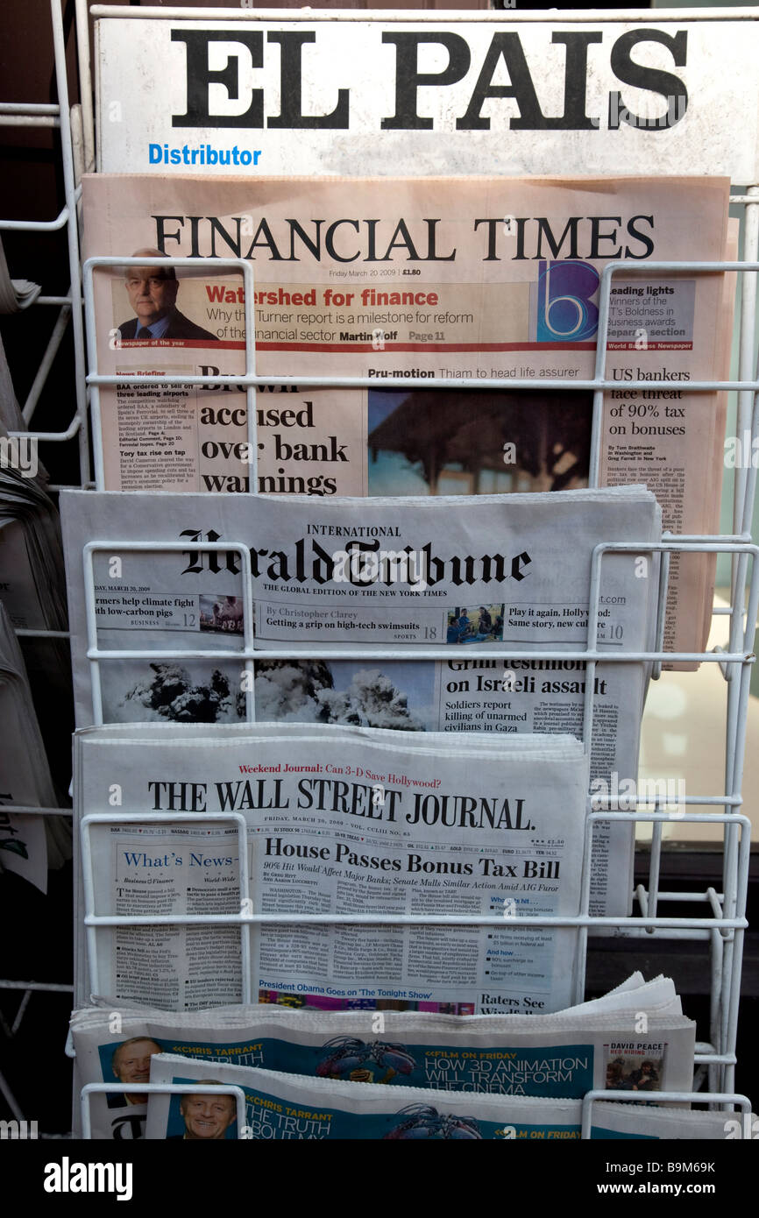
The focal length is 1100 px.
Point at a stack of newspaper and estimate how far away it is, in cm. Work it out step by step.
Pixel: (397, 1071)
Endpoints: (75, 1071), (690, 1071)
Apparent span = 690 − 75 = 615 px
True span ≈ 36.0 cm
Depth = focal length × true span ÷ apparent span = 1100 × 36.0 ÷ 615 = 64.4 cm
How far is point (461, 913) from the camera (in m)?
0.65
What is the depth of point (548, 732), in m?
0.65
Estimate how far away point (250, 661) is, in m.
0.64
